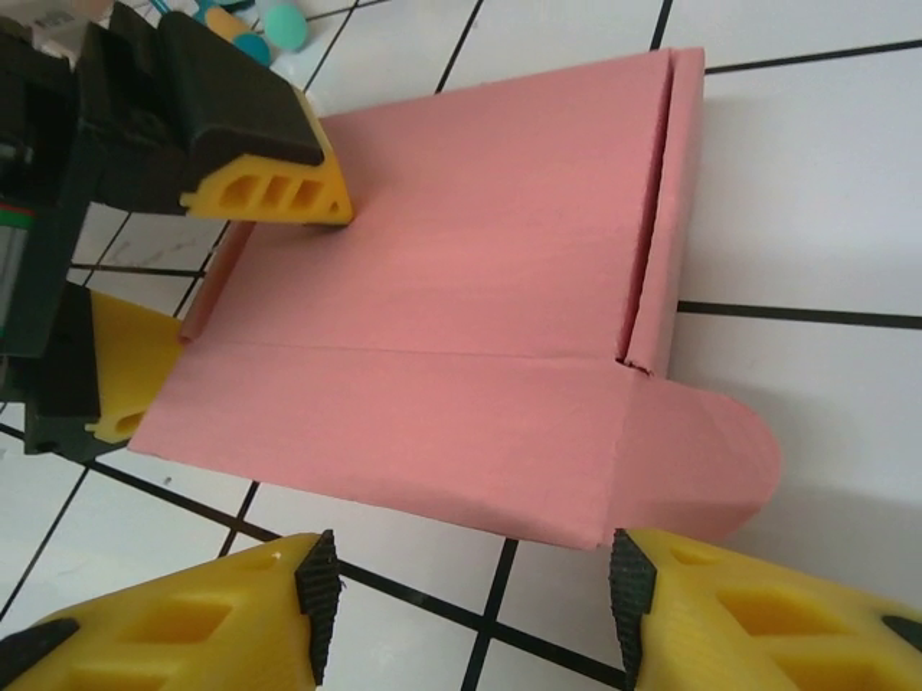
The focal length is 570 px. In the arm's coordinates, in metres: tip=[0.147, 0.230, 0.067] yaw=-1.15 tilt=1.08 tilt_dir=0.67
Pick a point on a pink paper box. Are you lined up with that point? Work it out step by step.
Pink paper box: pixel (450, 359)
Where the gripper would land if lowered vertically: (576, 608)
Error right in the image ~ -0.013 m
Error up in the image ~ 0.053 m
Image right, in the arm's axes = (cos(yaw), sin(yaw)) = (cos(-1.15), sin(-1.15)) = (0.408, -0.913)
Image up, in the arm's axes = (-sin(yaw), cos(yaw)) = (0.913, 0.408)
Move = error right * image right + error up * image up = -0.013 * (0.408, -0.913) + 0.053 * (0.913, 0.408) = (0.043, 0.033) m
Target = tip + move = (0.147, 0.230) + (0.043, 0.033) = (0.190, 0.263) m
Distance to move = sqrt(0.043**2 + 0.033**2) = 0.054 m
Lined up (within 0.02 m)? 0.054 >= 0.02, so no
